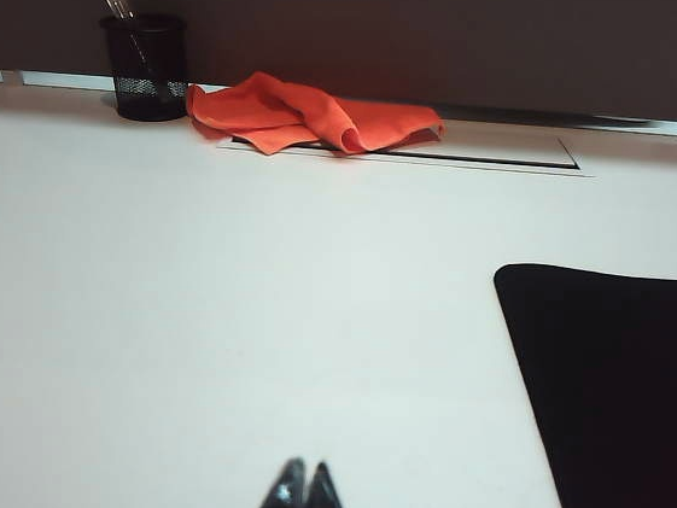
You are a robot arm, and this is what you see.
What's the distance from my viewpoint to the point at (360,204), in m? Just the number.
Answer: 0.490
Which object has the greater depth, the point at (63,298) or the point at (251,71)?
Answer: point at (251,71)
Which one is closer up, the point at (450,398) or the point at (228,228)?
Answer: point at (450,398)
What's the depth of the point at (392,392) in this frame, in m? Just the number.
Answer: 0.299
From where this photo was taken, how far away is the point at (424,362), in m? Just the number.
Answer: 0.320
